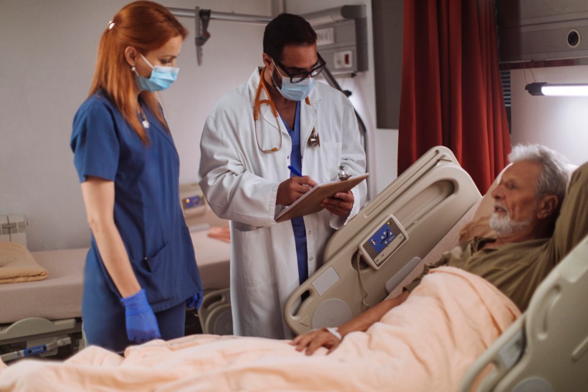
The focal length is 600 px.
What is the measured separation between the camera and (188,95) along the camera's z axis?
3.71 metres

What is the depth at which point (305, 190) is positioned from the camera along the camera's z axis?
201cm

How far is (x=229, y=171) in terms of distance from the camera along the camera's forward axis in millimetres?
2135

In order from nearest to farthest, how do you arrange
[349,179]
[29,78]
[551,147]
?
[349,179], [551,147], [29,78]

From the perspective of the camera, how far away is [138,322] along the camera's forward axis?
1832mm

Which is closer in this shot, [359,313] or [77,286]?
[359,313]

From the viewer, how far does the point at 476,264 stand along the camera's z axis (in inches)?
76.4

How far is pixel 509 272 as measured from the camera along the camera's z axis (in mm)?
1833

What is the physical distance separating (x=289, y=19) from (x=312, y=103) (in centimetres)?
34

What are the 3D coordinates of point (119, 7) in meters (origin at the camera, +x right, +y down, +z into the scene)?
(-0.98, -1.06, 3.32)

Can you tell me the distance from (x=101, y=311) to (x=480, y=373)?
1.15m

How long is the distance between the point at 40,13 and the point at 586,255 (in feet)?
8.98

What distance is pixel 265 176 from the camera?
2.19 metres

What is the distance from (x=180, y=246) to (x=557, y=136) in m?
1.60

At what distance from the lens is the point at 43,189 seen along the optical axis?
307 cm

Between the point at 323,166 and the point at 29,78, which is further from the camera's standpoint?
the point at 29,78

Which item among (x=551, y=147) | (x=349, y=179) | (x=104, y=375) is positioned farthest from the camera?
(x=551, y=147)

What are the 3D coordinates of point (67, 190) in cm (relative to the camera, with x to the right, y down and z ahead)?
(-120, -3, 315)

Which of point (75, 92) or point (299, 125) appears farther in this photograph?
point (75, 92)

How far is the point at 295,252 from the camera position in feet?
7.32

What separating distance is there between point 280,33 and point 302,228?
2.36ft

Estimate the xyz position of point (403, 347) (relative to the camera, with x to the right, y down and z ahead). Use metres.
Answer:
(0.30, 0.41, 1.61)

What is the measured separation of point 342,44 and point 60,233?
189 centimetres
